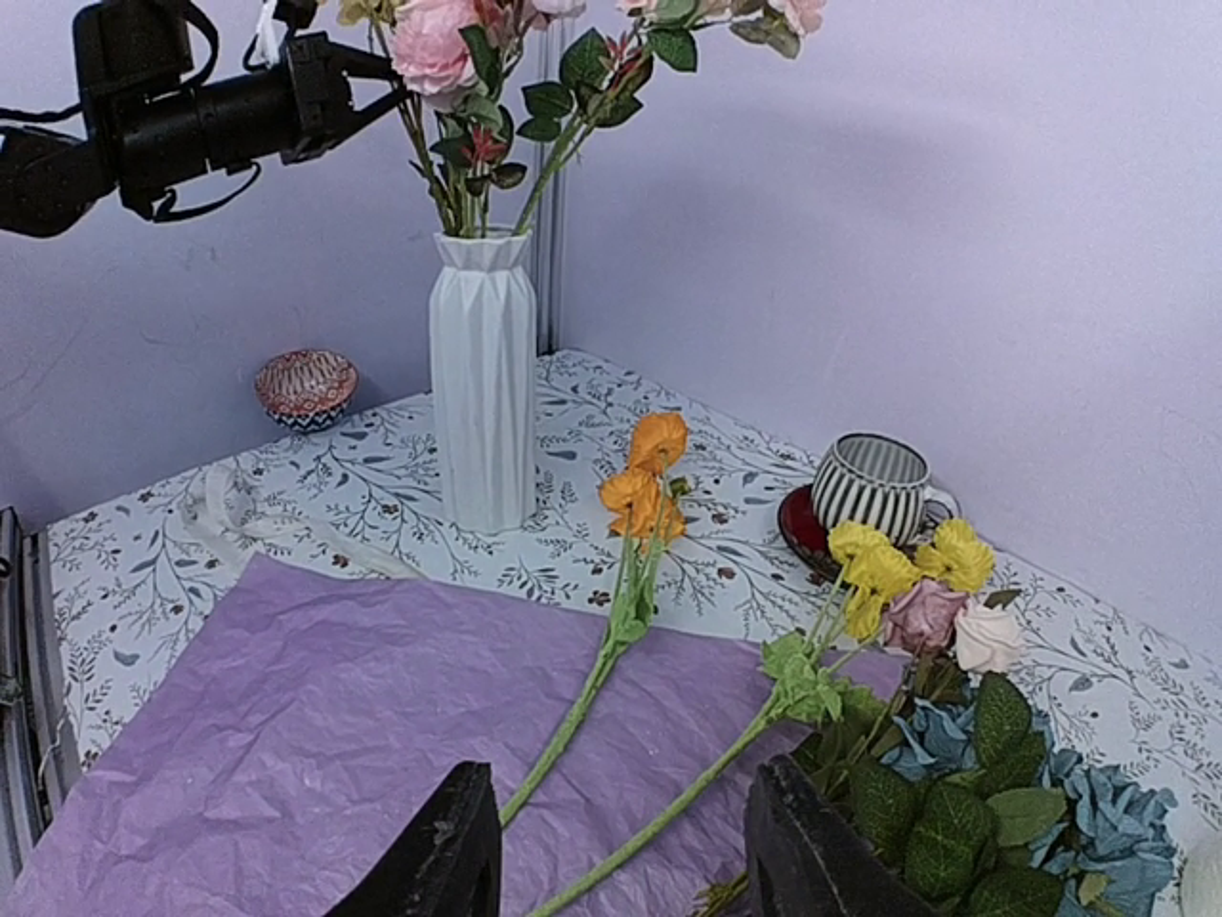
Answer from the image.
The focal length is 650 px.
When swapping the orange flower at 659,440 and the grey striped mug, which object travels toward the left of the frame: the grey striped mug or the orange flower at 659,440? The grey striped mug
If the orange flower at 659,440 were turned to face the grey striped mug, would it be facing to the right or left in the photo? Right
